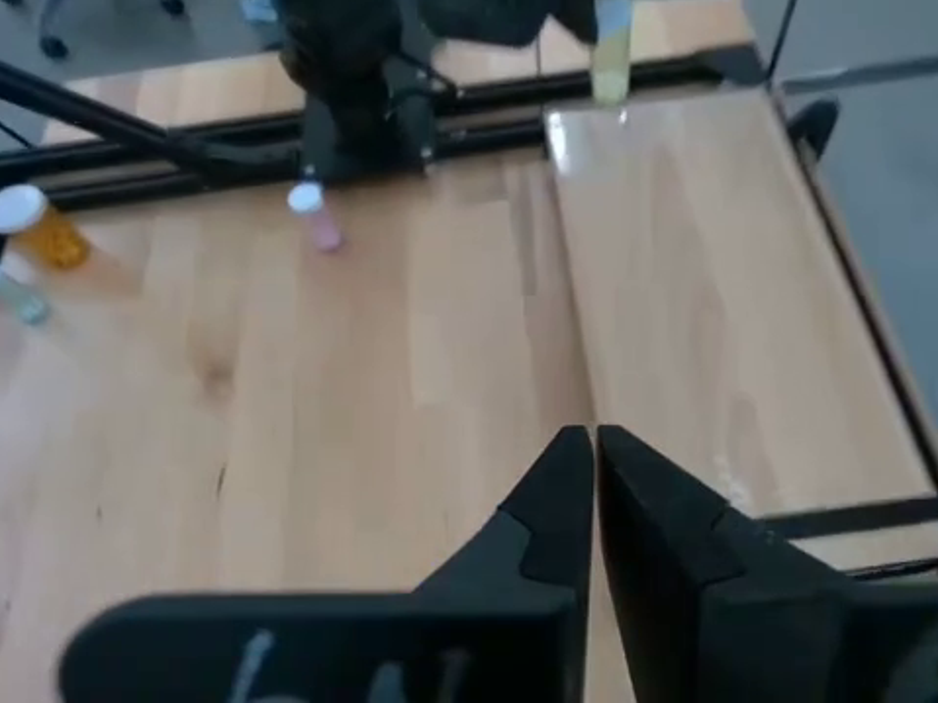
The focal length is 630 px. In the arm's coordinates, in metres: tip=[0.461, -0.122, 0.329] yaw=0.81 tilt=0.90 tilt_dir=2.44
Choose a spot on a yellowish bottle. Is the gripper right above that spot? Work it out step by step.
Yellowish bottle: at (611, 53)
Going straight down, the gripper lands at: (604, 648)
Error right in the picture ≈ 0.019 m
Error up in the picture ≈ 0.318 m
Picture right, in the arm's axes = (cos(yaw), sin(yaw)) = (cos(0.81), sin(0.81)) = (0.689, 0.724)
Picture up, in the arm's axes = (-sin(yaw), cos(yaw)) = (-0.724, 0.689)
Move = error right · picture right + error up · picture up = 0.019 · (0.689, 0.724) + 0.318 · (-0.724, 0.689) = (-0.217, 0.233) m
Goal = tip + move = (0.461, -0.122) + (-0.217, 0.233) = (0.244, 0.111) m
Length of the move = √((-0.217)² + 0.233²) = 0.318 m
Lined up (within 0.02 m)? 0.318 ≥ 0.02, so no
